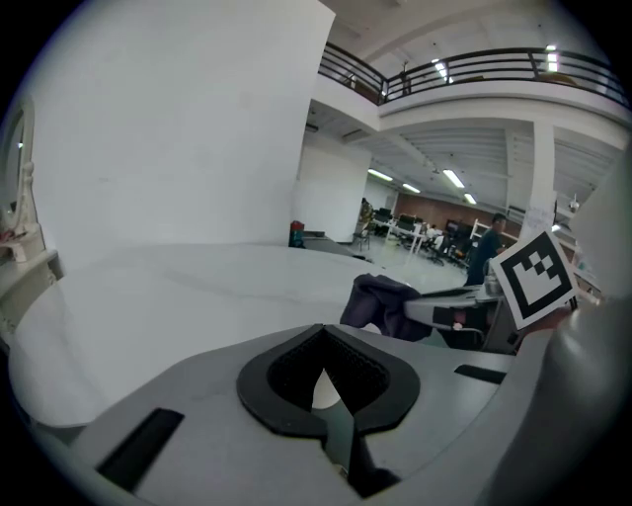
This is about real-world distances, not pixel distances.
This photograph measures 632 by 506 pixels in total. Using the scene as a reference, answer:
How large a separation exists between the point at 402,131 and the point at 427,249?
3875mm

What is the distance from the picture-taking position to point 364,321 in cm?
19.0

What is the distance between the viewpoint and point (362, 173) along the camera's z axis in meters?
3.678

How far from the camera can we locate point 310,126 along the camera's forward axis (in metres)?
2.232

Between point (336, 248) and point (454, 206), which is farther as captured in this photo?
point (454, 206)

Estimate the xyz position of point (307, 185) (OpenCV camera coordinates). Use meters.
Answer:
(-0.320, -1.496, 3.191)

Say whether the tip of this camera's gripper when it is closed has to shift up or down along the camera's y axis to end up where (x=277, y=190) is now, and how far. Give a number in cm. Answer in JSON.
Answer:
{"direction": "up", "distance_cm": 29.4}

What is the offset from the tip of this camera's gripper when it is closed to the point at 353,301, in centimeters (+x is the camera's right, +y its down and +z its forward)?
(3.5, 1.7, 8.9)

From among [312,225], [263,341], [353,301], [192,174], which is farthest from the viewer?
[312,225]

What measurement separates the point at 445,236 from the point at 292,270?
17.817ft

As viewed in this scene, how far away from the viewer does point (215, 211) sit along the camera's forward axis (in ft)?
1.552

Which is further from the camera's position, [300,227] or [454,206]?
[454,206]

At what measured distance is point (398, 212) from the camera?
5.086m

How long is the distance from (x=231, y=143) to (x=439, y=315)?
2.224 ft

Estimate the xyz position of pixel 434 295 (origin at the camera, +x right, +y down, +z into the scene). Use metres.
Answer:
(0.145, 0.057, 0.161)

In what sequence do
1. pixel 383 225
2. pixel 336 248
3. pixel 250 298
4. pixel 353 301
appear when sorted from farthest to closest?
pixel 383 225
pixel 336 248
pixel 250 298
pixel 353 301

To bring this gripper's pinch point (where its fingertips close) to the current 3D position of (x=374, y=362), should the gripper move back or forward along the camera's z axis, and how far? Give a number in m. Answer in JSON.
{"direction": "back", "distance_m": 0.051}

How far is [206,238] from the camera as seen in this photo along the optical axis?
48.9cm

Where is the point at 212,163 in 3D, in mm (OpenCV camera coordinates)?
(-375, -303, 403)

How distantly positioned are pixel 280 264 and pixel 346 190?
3667 mm

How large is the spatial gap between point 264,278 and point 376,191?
16.724ft

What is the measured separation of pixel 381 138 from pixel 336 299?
370.0cm

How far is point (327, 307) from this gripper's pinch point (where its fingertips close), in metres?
0.222

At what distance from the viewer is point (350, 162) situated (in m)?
3.394

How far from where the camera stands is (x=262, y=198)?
534 mm

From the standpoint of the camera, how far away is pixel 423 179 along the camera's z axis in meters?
4.300

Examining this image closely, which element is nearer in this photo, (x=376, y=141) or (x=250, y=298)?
(x=250, y=298)
